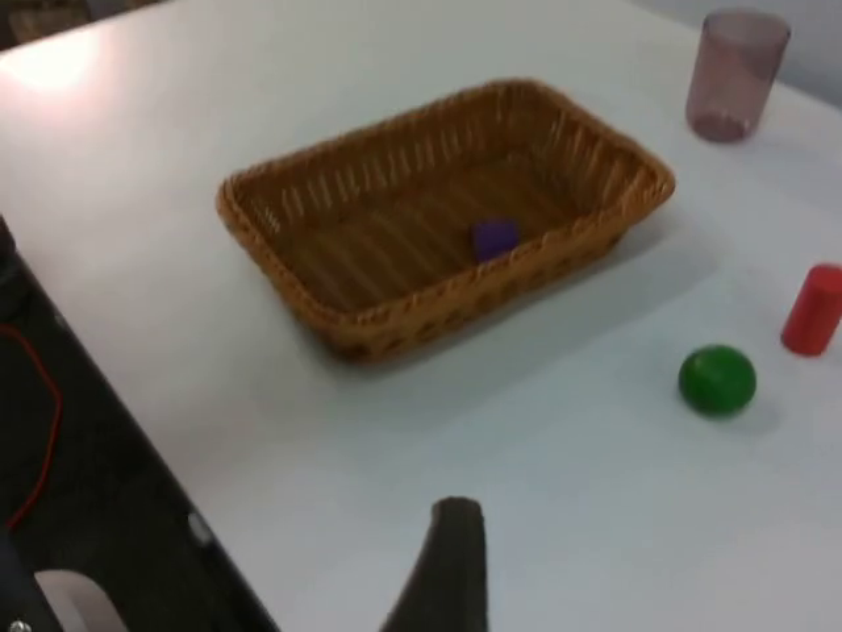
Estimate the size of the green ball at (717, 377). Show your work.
True span ≈ 4.2 cm
Edge pixels: (717, 345), (717, 415)
Apparent span = 415 - 345 = 70 px
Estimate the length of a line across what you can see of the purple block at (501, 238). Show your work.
True span ≈ 3.2 cm
Edge pixels: (472, 242), (517, 237)
Apparent span = √((517 - 472)² + (242 - 237)²) = 45 px
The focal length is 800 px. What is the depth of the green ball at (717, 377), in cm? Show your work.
Distance = focal length · true span / apparent span = 800 · 4.2 / 70 = 48.0 cm
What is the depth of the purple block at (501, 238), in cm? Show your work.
Distance = focal length · true span / apparent span = 800 · 3.2 / 45 = 56.9 cm
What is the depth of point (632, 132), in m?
0.732
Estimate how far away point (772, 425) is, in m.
0.497
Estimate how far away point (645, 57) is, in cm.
83.2
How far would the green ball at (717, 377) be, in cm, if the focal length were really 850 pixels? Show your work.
Distance = focal length · true span / apparent span = 850 · 4.2 / 70 = 51.0 cm
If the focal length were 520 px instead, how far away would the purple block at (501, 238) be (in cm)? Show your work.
Distance = focal length · true span / apparent span = 520 · 3.2 / 45 = 37.0 cm
